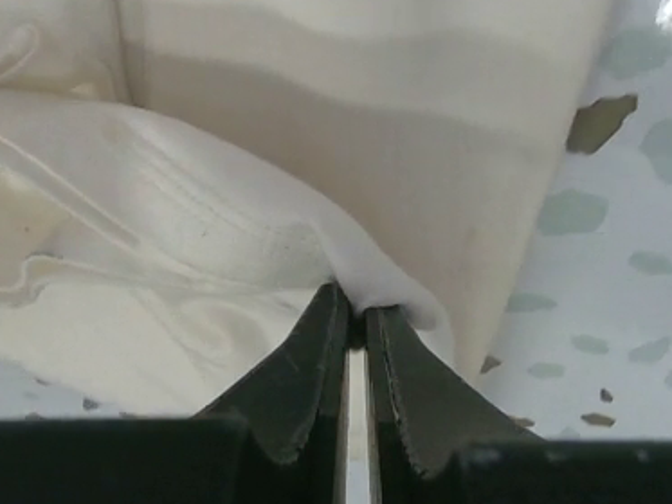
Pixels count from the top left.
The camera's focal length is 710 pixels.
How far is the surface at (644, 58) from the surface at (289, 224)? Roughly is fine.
approx. 0.09 meters

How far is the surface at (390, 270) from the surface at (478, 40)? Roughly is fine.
approx. 0.06 meters

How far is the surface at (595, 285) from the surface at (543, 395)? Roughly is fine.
approx. 0.05 meters

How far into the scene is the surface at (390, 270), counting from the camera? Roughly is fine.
approx. 0.14 meters

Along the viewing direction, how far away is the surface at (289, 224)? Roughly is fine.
approx. 0.14 meters

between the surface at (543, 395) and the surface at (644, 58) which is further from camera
the surface at (543, 395)

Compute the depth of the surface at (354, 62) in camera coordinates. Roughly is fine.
approx. 0.17 meters

